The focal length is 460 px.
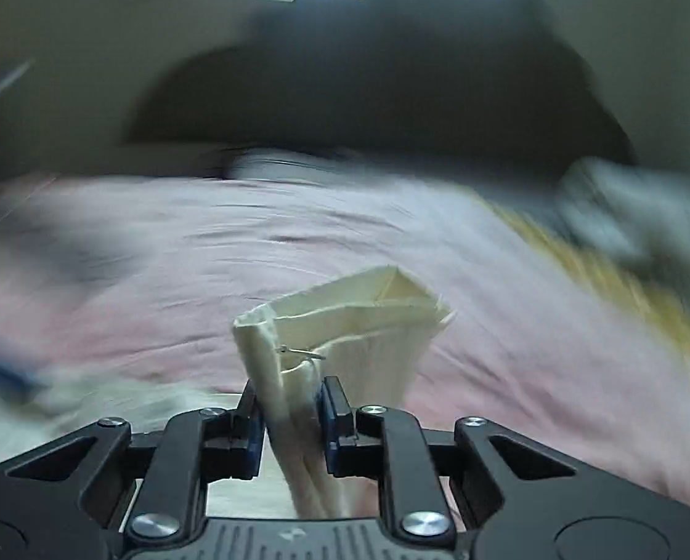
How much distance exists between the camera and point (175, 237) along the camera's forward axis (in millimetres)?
439

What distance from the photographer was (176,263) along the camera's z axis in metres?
0.383

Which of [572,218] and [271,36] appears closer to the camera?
[572,218]

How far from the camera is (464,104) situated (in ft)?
4.750

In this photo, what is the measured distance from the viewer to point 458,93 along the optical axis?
1.429m

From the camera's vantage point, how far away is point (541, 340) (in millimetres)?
324

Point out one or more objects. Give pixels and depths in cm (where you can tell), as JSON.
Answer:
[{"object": "pants", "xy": [346, 319]}, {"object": "dark headboard", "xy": [376, 79], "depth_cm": 137.6}]

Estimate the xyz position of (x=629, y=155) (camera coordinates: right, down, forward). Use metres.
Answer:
(1.218, -0.520, 1.614)

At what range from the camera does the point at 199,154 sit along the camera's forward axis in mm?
1378

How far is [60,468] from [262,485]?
145 millimetres

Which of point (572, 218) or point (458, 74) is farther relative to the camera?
point (458, 74)

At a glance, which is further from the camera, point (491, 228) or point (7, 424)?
point (491, 228)

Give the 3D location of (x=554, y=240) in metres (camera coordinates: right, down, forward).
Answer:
(0.277, -0.051, 0.558)

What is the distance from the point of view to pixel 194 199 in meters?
0.557

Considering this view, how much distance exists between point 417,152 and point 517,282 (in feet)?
3.739

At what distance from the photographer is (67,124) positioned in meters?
1.229

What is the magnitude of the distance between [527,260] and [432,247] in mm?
109

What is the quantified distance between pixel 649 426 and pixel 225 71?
140.6cm
